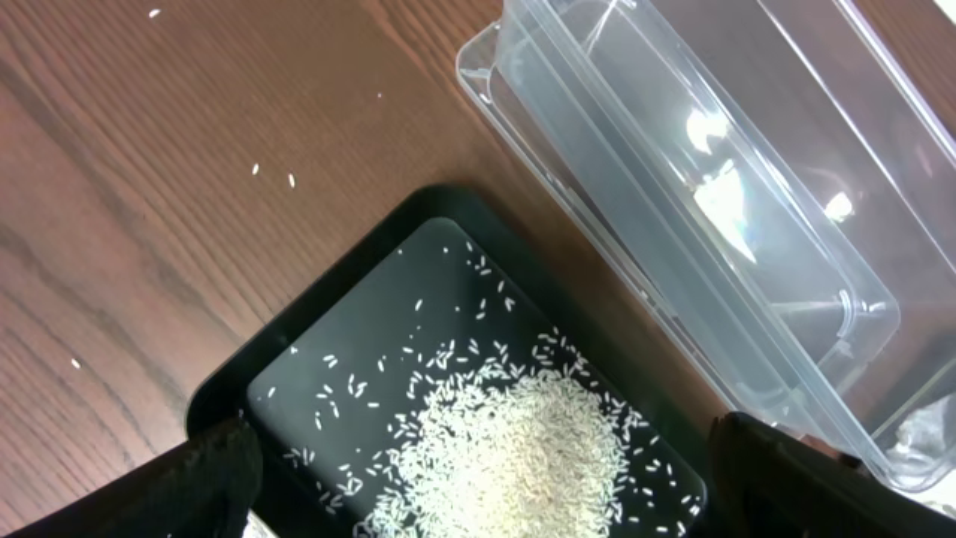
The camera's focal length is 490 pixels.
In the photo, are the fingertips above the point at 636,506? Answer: yes
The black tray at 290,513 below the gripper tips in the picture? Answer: yes
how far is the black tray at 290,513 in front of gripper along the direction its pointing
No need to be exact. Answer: about 4 in
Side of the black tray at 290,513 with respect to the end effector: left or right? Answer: left
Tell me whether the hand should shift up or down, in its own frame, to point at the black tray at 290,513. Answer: down
